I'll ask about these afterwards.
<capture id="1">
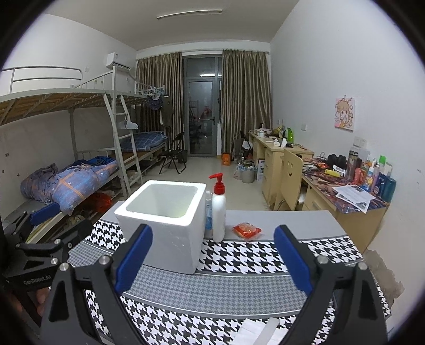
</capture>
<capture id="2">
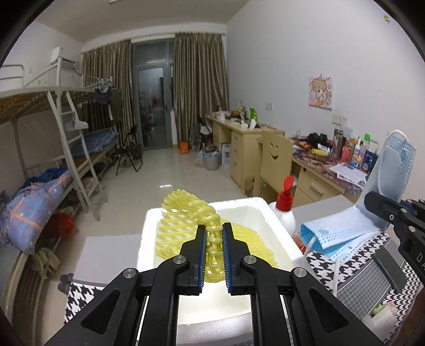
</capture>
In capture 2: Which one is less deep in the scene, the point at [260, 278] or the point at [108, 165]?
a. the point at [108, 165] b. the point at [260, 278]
b. the point at [260, 278]
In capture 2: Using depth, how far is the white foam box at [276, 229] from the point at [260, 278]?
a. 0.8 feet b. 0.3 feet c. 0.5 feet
c. 0.5 feet
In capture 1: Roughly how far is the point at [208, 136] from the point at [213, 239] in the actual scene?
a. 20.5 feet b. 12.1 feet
b. 12.1 feet
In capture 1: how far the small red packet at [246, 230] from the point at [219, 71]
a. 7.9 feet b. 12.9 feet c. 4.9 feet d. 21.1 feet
b. 12.9 feet
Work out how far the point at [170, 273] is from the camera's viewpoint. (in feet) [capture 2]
0.2 feet.
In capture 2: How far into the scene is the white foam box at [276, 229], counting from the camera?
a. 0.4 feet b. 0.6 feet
b. 0.6 feet
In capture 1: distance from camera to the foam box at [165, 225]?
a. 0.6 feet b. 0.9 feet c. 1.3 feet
b. 0.9 feet
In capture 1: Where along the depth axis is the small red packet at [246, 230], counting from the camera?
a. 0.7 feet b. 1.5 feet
b. 1.5 feet
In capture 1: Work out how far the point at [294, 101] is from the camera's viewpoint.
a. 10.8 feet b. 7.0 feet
b. 7.0 feet
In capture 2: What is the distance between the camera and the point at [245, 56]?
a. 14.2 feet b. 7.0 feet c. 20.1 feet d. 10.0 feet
b. 7.0 feet
